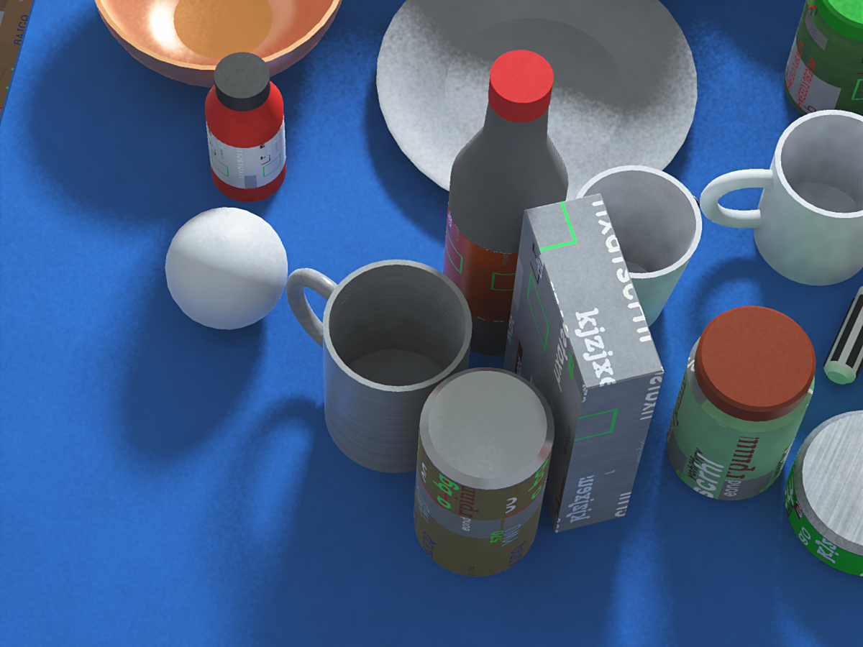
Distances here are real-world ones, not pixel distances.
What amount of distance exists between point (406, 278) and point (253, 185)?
14.6 centimetres

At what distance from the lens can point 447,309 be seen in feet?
3.919

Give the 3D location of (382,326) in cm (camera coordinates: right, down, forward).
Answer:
(-2.7, 0.2, 123.6)

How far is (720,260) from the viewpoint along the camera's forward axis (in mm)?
1299

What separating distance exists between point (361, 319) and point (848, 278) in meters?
0.285

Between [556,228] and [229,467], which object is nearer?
[556,228]

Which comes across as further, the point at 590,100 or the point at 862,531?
the point at 590,100

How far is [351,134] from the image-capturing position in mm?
1331

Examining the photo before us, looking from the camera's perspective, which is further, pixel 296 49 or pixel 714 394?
pixel 296 49

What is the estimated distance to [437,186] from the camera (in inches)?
51.82

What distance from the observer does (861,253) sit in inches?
50.13

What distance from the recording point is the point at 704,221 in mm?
1311

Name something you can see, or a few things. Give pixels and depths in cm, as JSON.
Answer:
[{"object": "jar", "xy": [741, 402], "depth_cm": 113.2}, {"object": "bottle", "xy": [501, 193], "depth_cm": 112.9}]

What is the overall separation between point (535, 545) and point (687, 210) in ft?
0.647

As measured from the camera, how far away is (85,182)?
1.310 meters

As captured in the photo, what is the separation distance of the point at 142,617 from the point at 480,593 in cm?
17.7

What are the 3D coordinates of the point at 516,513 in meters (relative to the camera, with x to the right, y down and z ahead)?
(0.042, 0.095, 1.136)

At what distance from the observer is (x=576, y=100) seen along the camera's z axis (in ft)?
4.403
